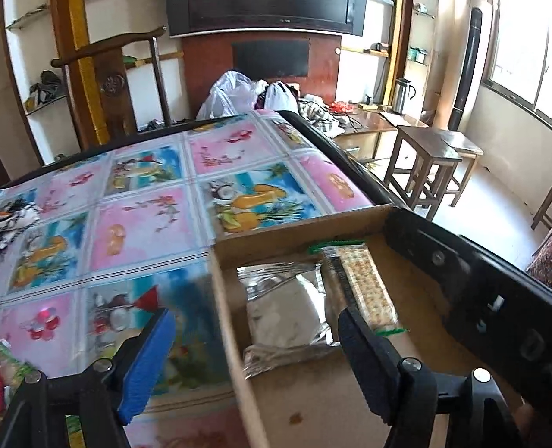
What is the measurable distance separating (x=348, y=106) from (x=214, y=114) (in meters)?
1.110

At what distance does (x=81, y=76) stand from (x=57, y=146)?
419 millimetres

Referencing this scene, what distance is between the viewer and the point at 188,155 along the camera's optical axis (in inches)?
16.59

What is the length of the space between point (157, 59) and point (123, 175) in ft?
2.366

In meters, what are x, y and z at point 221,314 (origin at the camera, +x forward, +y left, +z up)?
(0.184, 0.039, -0.066)

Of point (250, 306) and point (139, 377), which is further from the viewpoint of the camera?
point (250, 306)

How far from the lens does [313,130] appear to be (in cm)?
49.6

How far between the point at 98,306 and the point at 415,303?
0.312m

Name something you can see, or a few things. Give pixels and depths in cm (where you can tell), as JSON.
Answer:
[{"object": "black-and-white cloth", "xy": [0, 225]}, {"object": "wooden chair", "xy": [116, 79], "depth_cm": 75.8}, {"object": "colourful fruit-print cloth", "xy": [138, 230], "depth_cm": 29.3}, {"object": "silver foil packet", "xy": [286, 316], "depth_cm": 19.3}, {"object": "shallow cardboard box", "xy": [295, 229], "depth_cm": 24.8}]

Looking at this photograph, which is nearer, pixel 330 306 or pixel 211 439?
pixel 211 439

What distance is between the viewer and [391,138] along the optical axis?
175.0 cm

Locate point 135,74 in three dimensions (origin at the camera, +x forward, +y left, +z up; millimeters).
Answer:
(1126, 741, 829)

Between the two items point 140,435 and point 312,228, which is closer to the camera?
point 140,435

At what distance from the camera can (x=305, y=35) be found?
4.561 ft

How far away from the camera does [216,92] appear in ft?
3.890

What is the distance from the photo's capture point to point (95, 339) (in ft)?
0.611

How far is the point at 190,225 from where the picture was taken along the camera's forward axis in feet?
0.988

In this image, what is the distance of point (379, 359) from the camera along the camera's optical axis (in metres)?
0.076
